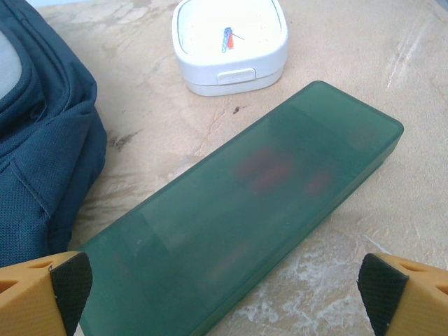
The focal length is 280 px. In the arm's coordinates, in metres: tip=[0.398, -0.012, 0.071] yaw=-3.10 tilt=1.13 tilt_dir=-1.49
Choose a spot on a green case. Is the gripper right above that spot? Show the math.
Green case: at (245, 217)
Where the gripper would land: (230, 289)
Offset right in the picture ≈ 0.008 m
Offset up in the picture ≈ 0.034 m
Picture right, in the arm's axes = (cos(yaw), sin(yaw)) = (cos(-3.10), sin(-3.10)) = (-0.999, -0.042)
Picture up, in the arm's axes = (-sin(yaw), cos(yaw)) = (0.042, -0.999)
Move = offset right * picture right + offset up * picture up = 0.008 * (-0.999, -0.042) + 0.034 * (0.042, -0.999) = (-0.007, -0.034) m
New position = tip + move = (0.398, -0.012) + (-0.007, -0.034) = (0.391, -0.046) m
Distance to move = sqrt((-0.007)^2 + (-0.034)^2) = 0.035 m
Lined up (within 0.02 m)? 0.035 >= 0.02, so no
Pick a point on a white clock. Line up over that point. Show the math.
White clock: at (230, 42)
Where the gripper would land: (230, 289)
Offset right in the picture ≈ 0.003 m
Offset up in the picture ≈ 0.181 m
Picture right, in the arm's axes = (cos(yaw), sin(yaw)) = (cos(-3.10), sin(-3.10)) = (-0.999, -0.042)
Picture up, in the arm's axes = (-sin(yaw), cos(yaw)) = (0.042, -0.999)
Move = offset right * picture right + offset up * picture up = 0.003 * (-0.999, -0.042) + 0.181 * (0.042, -0.999) = (0.005, -0.181) m
New position = tip + move = (0.398, -0.012) + (0.005, -0.181) = (0.403, -0.193) m
Distance to move = sqrt(0.005^2 + (-0.181)^2) = 0.181 m
Already lined up (within 0.02 m)? 0.181 >= 0.02, so no
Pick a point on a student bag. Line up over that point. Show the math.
Student bag: at (42, 140)
Where the gripper would land: (230, 289)
Offset right in the picture ≈ -0.092 m
Offset up in the picture ≈ 0.064 m
Picture right, in the arm's axes = (cos(yaw), sin(yaw)) = (cos(-3.10), sin(-3.10)) = (-0.999, -0.042)
Picture up, in the arm's axes = (-sin(yaw), cos(yaw)) = (0.042, -0.999)
Move = offset right * picture right + offset up * picture up = -0.092 * (-0.999, -0.042) + 0.064 * (0.042, -0.999) = (0.095, -0.060) m
New position = tip + move = (0.398, -0.012) + (0.095, -0.060) = (0.493, -0.072) m
Distance to move = sqrt(0.095^2 + (-0.060)^2) = 0.112 m
Already lined up (within 0.02 m)? 0.112 >= 0.02, so no
